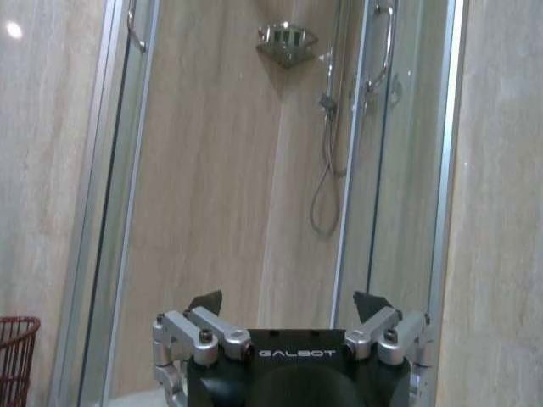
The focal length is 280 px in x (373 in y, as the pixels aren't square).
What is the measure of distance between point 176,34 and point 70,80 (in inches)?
16.95

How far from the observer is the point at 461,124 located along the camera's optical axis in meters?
0.86

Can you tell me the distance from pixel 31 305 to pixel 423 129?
1381 millimetres

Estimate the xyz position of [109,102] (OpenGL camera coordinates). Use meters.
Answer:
(-0.601, 0.289, -1.015)

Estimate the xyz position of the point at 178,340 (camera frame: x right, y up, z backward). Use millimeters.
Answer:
(-50, -53, -147)

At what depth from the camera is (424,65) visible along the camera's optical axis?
952 millimetres

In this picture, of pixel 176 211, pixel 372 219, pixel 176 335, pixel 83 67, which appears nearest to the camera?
pixel 176 335

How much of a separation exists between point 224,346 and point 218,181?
1242mm

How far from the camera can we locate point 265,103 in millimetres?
1504

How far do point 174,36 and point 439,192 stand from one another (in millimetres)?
1122

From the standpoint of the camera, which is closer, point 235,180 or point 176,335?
point 176,335

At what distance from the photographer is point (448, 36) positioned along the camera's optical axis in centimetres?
88.3

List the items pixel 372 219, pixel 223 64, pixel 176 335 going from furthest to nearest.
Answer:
pixel 223 64, pixel 372 219, pixel 176 335

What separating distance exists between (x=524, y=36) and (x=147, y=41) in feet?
3.37

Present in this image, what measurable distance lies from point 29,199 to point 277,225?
99.0 centimetres

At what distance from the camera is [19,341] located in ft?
2.64

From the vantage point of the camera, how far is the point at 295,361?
124 millimetres

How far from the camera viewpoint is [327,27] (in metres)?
1.38

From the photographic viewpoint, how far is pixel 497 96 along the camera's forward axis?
810 millimetres

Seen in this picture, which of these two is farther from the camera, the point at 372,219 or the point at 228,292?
the point at 228,292

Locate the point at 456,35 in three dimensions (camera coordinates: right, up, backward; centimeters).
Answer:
(56.6, 40.1, -86.1)

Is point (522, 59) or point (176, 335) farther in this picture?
point (522, 59)

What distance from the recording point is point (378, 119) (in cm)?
64.1
